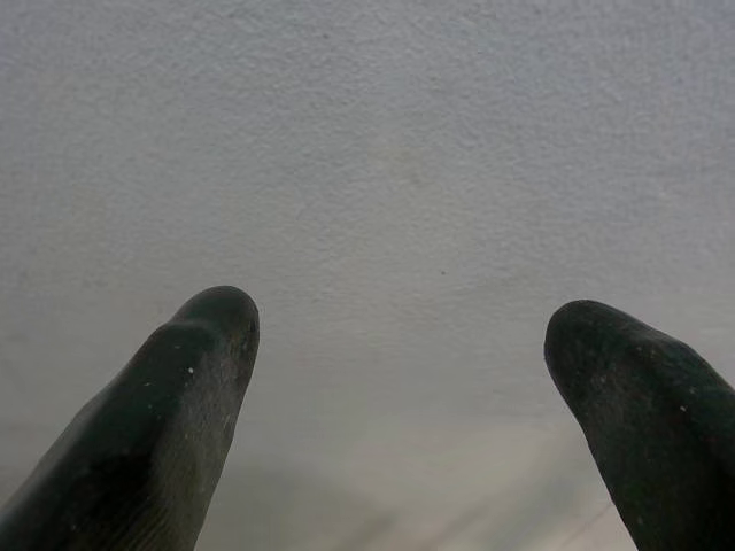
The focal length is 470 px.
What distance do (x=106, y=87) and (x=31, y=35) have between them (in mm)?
26

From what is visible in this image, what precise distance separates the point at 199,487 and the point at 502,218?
0.187m

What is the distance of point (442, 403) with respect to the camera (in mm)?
338

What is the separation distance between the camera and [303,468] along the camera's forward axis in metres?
0.399

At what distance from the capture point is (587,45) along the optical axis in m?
0.171

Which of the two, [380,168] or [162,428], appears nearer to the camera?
[162,428]

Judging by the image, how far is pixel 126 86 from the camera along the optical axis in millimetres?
173

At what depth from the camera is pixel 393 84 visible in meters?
0.178

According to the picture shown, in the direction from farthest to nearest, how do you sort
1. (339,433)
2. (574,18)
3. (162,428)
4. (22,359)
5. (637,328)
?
(339,433) > (22,359) > (574,18) > (637,328) > (162,428)

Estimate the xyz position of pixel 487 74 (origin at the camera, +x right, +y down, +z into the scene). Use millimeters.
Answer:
(44, -78, 177)

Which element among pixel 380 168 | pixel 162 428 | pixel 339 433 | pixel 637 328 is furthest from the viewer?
pixel 339 433

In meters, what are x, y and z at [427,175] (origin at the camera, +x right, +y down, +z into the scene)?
(0.024, -0.045, 0.206)

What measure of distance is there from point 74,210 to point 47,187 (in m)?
0.014

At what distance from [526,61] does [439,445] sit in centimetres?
30.6

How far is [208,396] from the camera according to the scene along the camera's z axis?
7.3 centimetres

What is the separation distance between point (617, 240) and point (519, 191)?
0.066 meters

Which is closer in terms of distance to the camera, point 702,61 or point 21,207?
point 702,61

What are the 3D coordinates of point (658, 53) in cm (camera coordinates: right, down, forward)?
(10.8, -8.5, 17.5)

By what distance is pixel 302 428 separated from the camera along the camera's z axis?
0.351 m

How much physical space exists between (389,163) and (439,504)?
401 millimetres

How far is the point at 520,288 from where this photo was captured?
26.0 cm

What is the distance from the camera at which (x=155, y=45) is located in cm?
16.4
